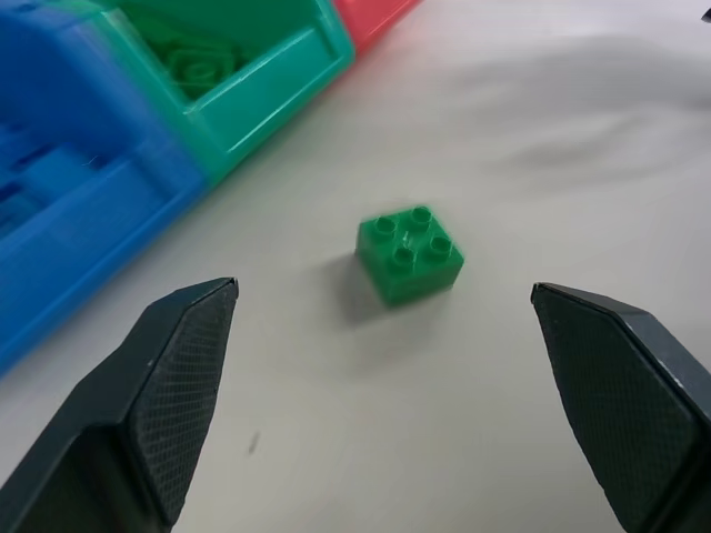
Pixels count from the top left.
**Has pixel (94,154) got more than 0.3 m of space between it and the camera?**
no

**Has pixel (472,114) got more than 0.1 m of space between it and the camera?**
yes

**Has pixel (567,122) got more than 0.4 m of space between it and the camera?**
no

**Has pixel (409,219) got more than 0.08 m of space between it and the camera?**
yes

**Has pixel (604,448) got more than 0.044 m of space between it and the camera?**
yes

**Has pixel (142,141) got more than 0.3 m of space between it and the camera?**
no

